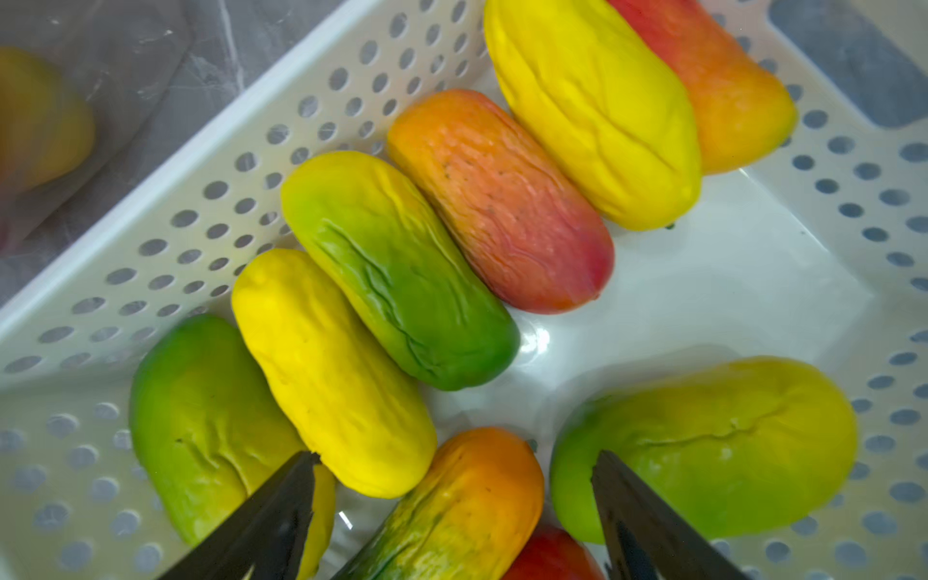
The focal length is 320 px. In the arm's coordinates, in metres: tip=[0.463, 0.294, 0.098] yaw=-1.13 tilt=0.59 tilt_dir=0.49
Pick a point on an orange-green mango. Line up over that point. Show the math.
Orange-green mango: pixel (467, 496)
Spot straight below the gripper: (461, 406)
Gap right in the image: about 0.004 m
Gap up in the image: about -0.023 m
Image right, in the arm's axes = (cos(yaw), sin(yaw)) = (cos(-1.13), sin(-1.13)) = (0.427, -0.904)
Image up, in the arm's axes = (-sin(yaw), cos(yaw)) = (0.904, 0.427)
Move = gap right * image right + gap up * image up = 0.004 * (0.427, -0.904) + (-0.023) * (0.904, 0.427) = (-0.019, -0.013) m
New position = tip + move = (0.463, 0.294) + (-0.019, -0.013) = (0.444, 0.281) m
Length of the move = sqrt((-0.019)^2 + (-0.013)^2) = 0.023 m
Lined up before the move (within 0.02 m)? 0.023 >= 0.02, so no
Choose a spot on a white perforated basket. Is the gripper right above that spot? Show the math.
White perforated basket: pixel (151, 262)
Spot straight below the gripper: (461, 406)
Gap right in the image: about -0.115 m
Gap up in the image: about 0.060 m
Image right, in the arm's axes = (cos(yaw), sin(yaw)) = (cos(-1.13), sin(-1.13)) = (0.427, -0.904)
Image up, in the arm's axes = (-sin(yaw), cos(yaw)) = (0.904, 0.427)
Move = gap right * image right + gap up * image up = -0.115 * (0.427, -0.904) + 0.060 * (0.904, 0.427) = (0.005, 0.130) m
New position = tip + move = (0.463, 0.294) + (0.005, 0.130) = (0.468, 0.424) m
Length of the move = sqrt(0.005^2 + 0.130^2) = 0.130 m
Lined up (within 0.02 m)? 0.130 >= 0.02, so no
